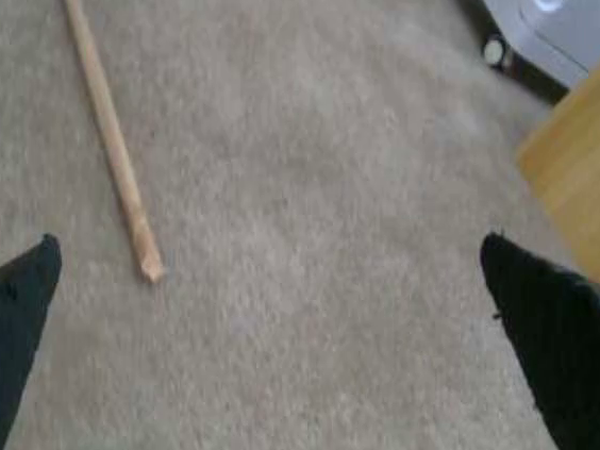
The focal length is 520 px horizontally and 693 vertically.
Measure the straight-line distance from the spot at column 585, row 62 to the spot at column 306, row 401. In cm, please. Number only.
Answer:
105.6
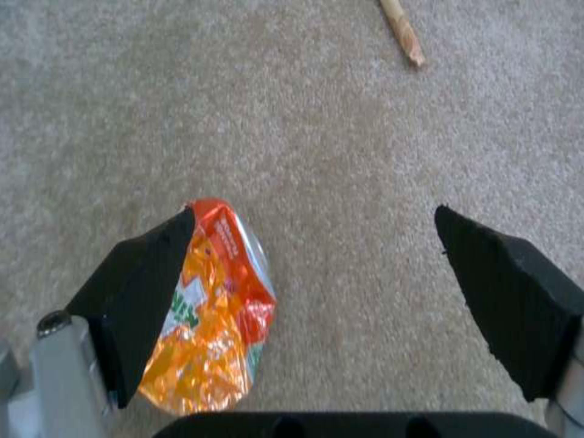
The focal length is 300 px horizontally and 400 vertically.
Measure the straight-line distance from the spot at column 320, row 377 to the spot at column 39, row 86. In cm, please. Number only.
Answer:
27.4
